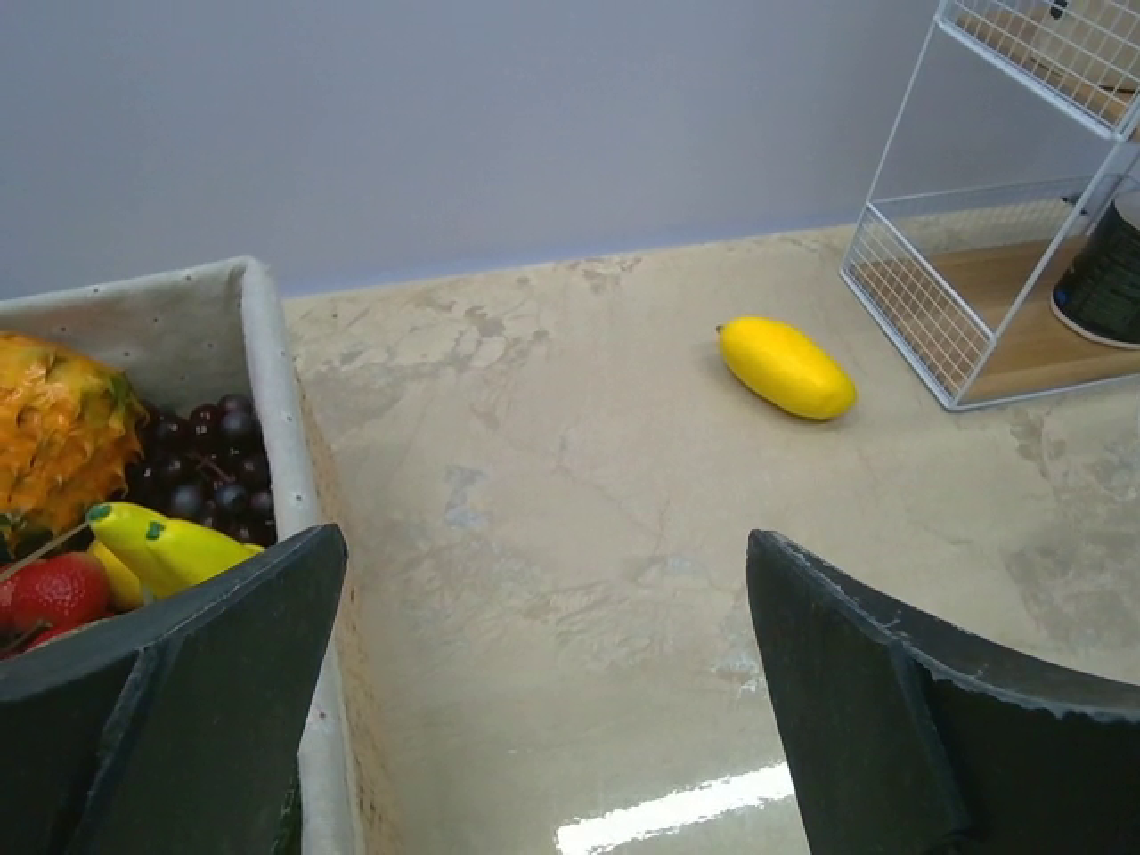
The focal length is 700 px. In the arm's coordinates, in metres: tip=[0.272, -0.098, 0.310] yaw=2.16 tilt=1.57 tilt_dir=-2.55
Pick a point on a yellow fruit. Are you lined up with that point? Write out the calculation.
Yellow fruit: at (766, 351)
Where the gripper would land if it went straight down: (551, 849)
Gap right in the picture: about 0.165 m
Gap up in the picture: about 0.336 m
Picture right, in the arm's axes = (cos(yaw), sin(yaw)) = (cos(2.16), sin(2.16)) = (-0.556, 0.831)
Picture up, in the arm's axes = (-sin(yaw), cos(yaw)) = (-0.831, -0.556)
Move = gap right * picture right + gap up * picture up = 0.165 * (-0.556, 0.831) + 0.336 * (-0.831, -0.556) = (-0.371, -0.050) m
Goal = tip + move = (0.272, -0.098) + (-0.371, -0.050) = (-0.099, -0.148) m
Distance to move = sqrt((-0.371)^2 + (-0.050)^2) = 0.374 m
Lined up (within 0.02 m)? 0.374 >= 0.02, so no
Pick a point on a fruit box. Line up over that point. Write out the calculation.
Fruit box: at (196, 333)
Where the gripper would land if it went straight down: (551, 849)
Gap right in the picture: about -0.217 m
Gap up in the picture: about 0.241 m
Picture right, in the arm's axes = (cos(yaw), sin(yaw)) = (cos(2.16), sin(2.16)) = (-0.556, 0.831)
Picture up, in the arm's axes = (-sin(yaw), cos(yaw)) = (-0.831, -0.556)
Move = gap right * picture right + gap up * picture up = -0.217 * (-0.556, 0.831) + 0.241 * (-0.831, -0.556) = (-0.080, -0.314) m
Goal = tip + move = (0.272, -0.098) + (-0.080, -0.314) = (0.192, -0.412) m
Distance to move = sqrt((-0.080)^2 + (-0.314)^2) = 0.324 m
Already lined up (within 0.02 m)? 0.324 >= 0.02, so no
